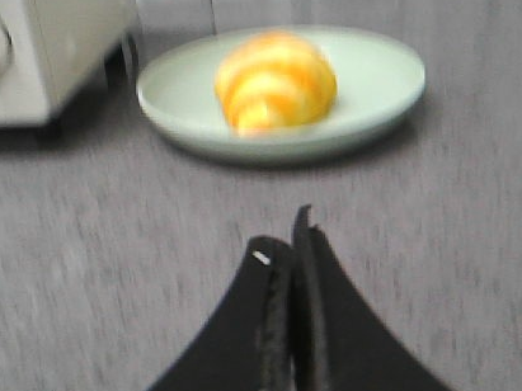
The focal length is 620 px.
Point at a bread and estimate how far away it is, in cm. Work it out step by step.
Pixel: (276, 81)
Endpoints: (215, 91), (332, 69)
Span in the image = sqrt((332 - 215)^2 + (91 - 69)^2) = 119 px
Physical span ≈ 7.9 cm
Distance from the camera = focal length * physical span / span in the image = 620 * 7.9 / 119 = 41.2 cm
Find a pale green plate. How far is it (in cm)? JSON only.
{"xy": [380, 74], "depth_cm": 46.7}
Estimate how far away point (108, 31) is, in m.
0.49
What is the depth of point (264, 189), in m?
0.35
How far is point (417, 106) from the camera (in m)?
0.44
